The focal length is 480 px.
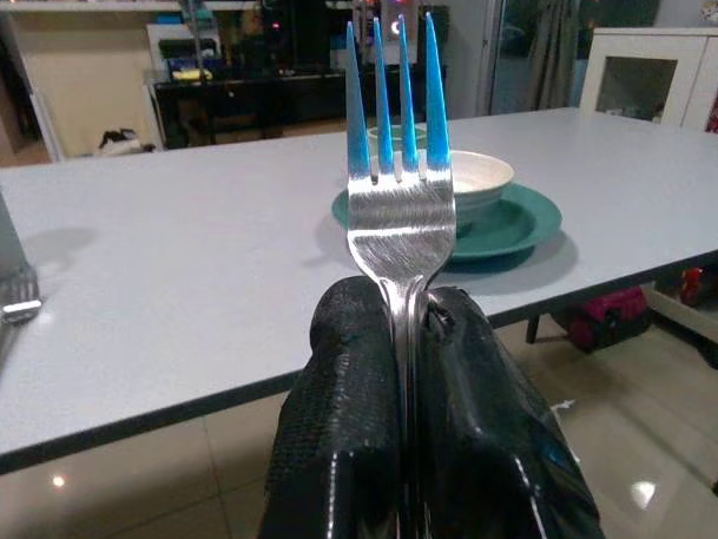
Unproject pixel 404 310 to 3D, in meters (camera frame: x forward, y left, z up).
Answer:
(0.100, -0.010, -0.009)

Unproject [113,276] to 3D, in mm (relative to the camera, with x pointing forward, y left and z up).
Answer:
(432, 221, -6)

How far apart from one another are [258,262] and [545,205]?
29.0 centimetres

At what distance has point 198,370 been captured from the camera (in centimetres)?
32.3

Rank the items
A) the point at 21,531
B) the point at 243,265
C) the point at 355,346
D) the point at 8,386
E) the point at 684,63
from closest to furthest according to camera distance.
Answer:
the point at 355,346 < the point at 8,386 < the point at 243,265 < the point at 21,531 < the point at 684,63

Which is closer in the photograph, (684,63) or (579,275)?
(579,275)

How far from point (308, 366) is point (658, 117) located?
1.538 m

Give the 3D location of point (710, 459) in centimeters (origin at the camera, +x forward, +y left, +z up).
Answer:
(97.3, -71.7, -38.8)

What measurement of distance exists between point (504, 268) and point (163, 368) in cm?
29.1

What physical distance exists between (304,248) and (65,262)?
0.226 meters

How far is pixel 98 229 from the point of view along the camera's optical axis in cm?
51.6

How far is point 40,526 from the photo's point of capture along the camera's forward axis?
2.887 feet

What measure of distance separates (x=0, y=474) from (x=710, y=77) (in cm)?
149.6

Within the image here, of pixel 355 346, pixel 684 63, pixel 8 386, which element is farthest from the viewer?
pixel 684 63

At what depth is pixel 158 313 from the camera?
0.382 m

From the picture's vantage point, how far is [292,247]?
0.475 meters

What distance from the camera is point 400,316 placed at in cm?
9.8

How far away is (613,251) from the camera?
45.5 centimetres

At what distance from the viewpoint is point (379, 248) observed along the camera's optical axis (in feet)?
0.375

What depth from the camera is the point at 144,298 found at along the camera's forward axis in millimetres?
399

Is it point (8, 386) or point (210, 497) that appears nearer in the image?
point (8, 386)

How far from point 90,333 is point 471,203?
0.339m

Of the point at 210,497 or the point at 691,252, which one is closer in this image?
the point at 691,252
